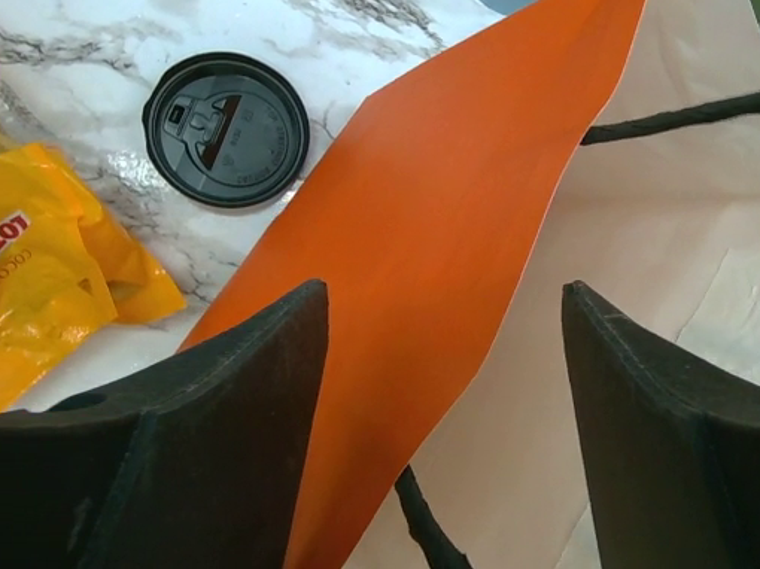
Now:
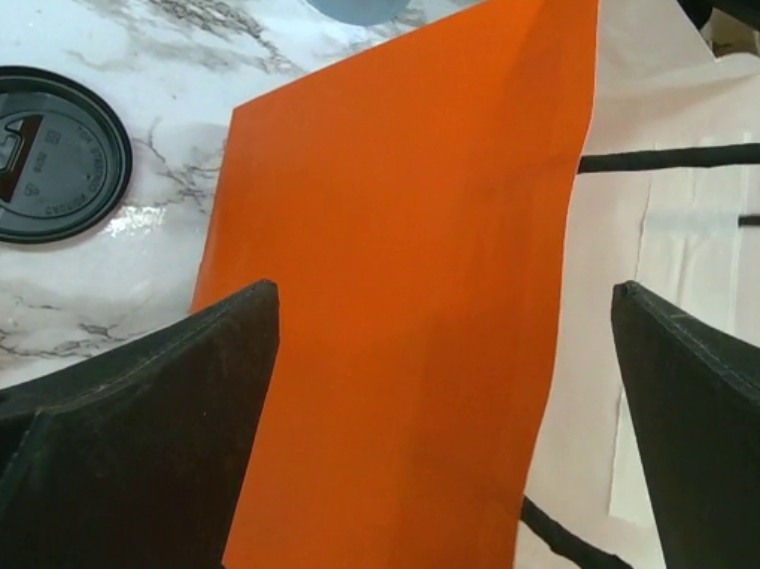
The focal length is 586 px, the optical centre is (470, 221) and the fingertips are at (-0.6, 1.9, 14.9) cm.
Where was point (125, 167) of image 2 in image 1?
[303, 145]
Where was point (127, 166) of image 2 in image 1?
[304, 144]
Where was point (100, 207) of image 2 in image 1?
[280, 180]
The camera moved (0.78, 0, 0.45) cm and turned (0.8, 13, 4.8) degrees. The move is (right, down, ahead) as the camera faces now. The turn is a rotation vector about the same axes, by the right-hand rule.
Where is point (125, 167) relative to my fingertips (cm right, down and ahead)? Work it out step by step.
In image 1: (303, 145)
Lens distortion: small, but there's too little parallax to triangulate reliably
Depth ≈ 32.8 cm
Right of the camera ≈ -19.5 cm
Down from the camera ≈ -3.1 cm
From the fingertips = (right, down, depth) - fingertips = (-19.5, -3.1, 32.8) - (-0.6, 1.9, 14.9) = (-18.9, -5.0, 17.9) cm
Between the fingers? no
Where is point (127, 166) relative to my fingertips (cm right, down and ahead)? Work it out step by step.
In image 1: (304, 144)
Lens distortion: small, but there's too little parallax to triangulate reliably
Depth ≈ 32.8 cm
Right of the camera ≈ -19.4 cm
Down from the camera ≈ -3.2 cm
From the fingertips = (right, down, depth) - fingertips = (-19.4, -3.2, 32.8) - (-0.6, 1.9, 14.9) = (-18.8, -5.1, 17.9) cm
Between the fingers? no
